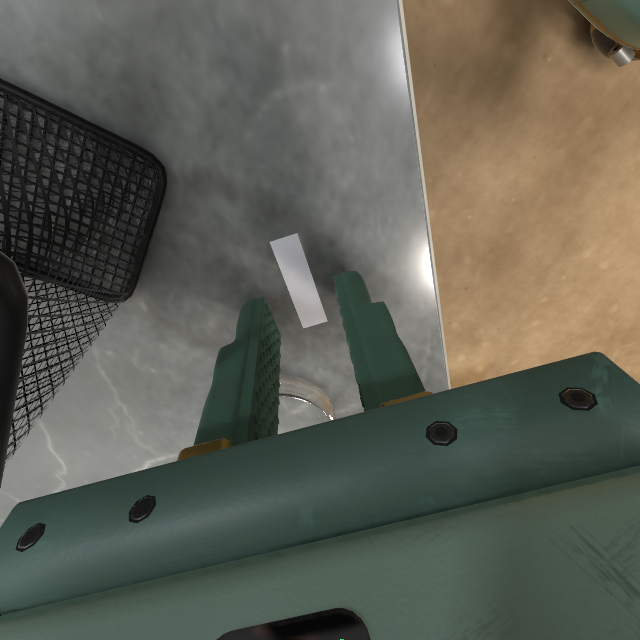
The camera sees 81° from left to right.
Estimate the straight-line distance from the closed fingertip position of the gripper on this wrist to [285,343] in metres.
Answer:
0.029

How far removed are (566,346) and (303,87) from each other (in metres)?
1.330

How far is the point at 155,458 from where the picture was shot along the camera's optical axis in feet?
0.680

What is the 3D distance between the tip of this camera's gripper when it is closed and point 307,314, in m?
0.014

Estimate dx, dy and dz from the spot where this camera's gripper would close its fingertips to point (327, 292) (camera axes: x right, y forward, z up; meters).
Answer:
(0.009, 0.010, 0.006)

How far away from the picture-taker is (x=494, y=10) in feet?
2.385

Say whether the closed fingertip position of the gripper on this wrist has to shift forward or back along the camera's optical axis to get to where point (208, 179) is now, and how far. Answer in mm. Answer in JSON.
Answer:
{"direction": "back", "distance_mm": 18}

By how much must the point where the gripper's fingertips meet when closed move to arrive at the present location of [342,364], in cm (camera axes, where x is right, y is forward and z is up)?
(1.7, 3.1, -2.7)

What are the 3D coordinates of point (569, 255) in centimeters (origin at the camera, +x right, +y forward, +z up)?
(67.9, 101.7, 17.5)

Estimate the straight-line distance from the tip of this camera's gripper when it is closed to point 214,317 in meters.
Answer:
0.042

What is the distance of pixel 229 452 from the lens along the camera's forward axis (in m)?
0.067

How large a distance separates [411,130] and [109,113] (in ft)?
0.333

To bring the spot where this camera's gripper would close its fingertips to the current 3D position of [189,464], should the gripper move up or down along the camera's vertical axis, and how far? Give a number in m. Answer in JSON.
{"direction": "down", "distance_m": 0.032}

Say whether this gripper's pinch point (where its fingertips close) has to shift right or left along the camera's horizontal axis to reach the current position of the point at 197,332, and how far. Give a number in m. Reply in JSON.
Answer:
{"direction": "left", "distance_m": 0.049}

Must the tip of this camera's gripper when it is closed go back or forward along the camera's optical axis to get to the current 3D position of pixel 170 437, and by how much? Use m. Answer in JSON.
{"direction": "forward", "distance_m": 0.047}

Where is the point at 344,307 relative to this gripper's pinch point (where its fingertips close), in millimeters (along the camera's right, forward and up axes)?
(14, -29, -2)

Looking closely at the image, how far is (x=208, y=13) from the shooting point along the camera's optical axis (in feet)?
0.364

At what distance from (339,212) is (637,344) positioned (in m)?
1.470

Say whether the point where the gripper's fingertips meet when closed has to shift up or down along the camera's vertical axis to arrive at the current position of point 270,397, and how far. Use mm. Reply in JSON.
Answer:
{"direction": "down", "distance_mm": 29}

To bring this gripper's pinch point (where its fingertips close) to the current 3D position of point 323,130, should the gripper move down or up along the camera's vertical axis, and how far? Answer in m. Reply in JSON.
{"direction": "up", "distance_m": 0.060}
